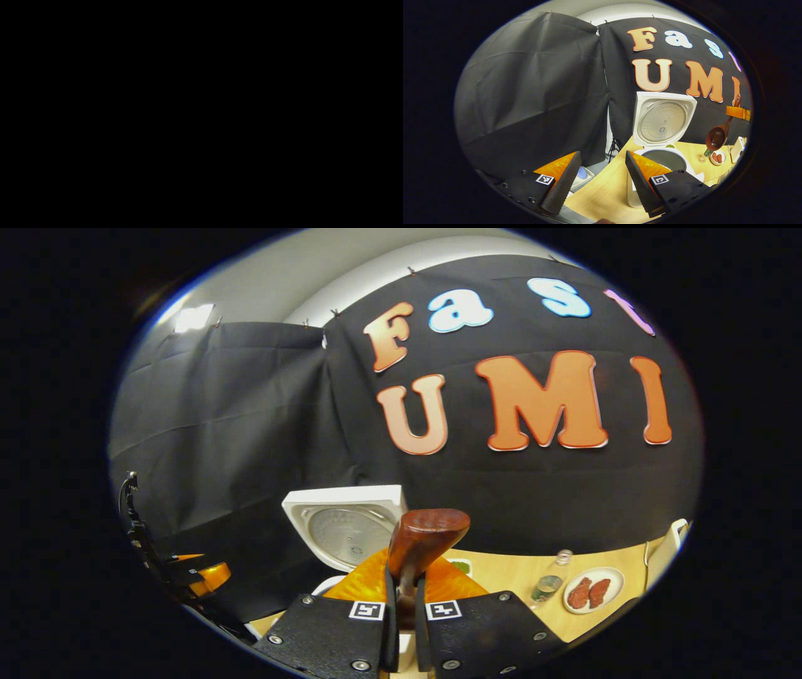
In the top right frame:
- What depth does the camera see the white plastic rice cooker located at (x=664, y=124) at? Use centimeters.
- Roughly 31.7cm
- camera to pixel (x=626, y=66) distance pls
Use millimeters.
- Roughly 820mm
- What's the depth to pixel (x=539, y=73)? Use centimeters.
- Roughly 44.1cm
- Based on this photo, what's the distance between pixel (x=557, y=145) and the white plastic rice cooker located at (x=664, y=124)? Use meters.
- Roughly 0.648m
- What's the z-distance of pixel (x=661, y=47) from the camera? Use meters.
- Roughly 0.510m
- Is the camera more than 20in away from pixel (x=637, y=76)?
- Yes
